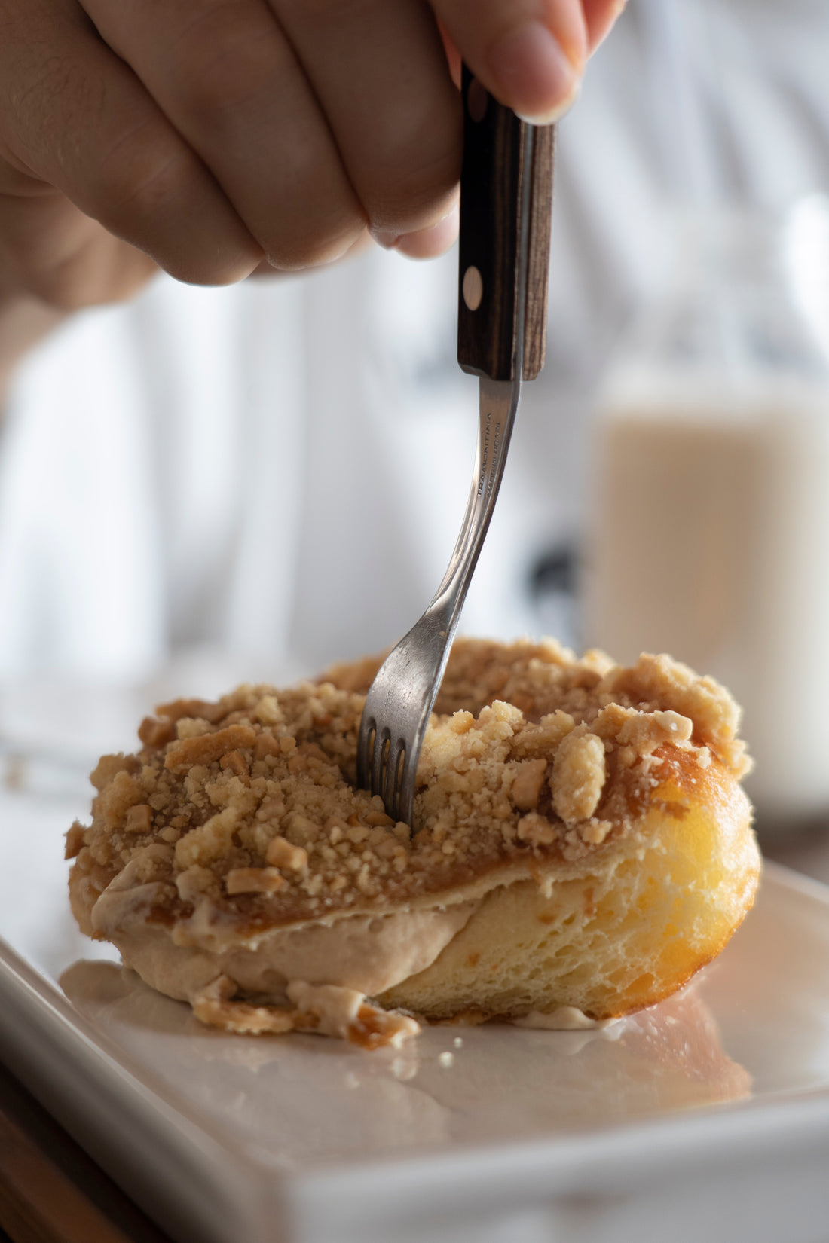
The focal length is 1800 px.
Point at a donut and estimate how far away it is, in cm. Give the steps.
Pixel: (444, 898)
Opposite edges: (71, 883), (747, 818)
Size in the image = sqrt((747 - 71)**2 + (883 - 818)**2) = 679 px
Real size ~ 10.1 cm
Depth = focal length * real size / size in the image = 1800 * 10.1 / 679 = 26.8 cm
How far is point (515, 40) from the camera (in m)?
0.242
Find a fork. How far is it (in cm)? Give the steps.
Pixel: (500, 367)
Opposite edges: (394, 814), (524, 124)
Size in the image = sqrt((524 - 394)**2 + (814 - 124)**2) = 702 px
Real size ~ 10.1 cm
Depth = focal length * real size / size in the image = 1800 * 10.1 / 702 = 25.9 cm
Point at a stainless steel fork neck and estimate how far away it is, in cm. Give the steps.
Pixel: (478, 496)
Opposite edges: (446, 638), (506, 382)
Size in the image = sqrt((506 - 446)**2 + (638 - 382)**2) = 263 px
Real size ~ 3.9 cm
Depth = focal length * real size / size in the image = 1800 * 3.9 / 263 = 26.7 cm
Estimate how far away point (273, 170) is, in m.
0.260
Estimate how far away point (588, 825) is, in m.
0.261
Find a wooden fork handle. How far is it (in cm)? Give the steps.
Pixel: (503, 237)
Opposite edges: (465, 66), (503, 380)
Size in the image = sqrt((503 - 465)**2 + (380 - 66)**2) = 316 px
Real size ~ 4.5 cm
Depth = focal length * real size / size in the image = 1800 * 4.5 / 316 = 25.6 cm
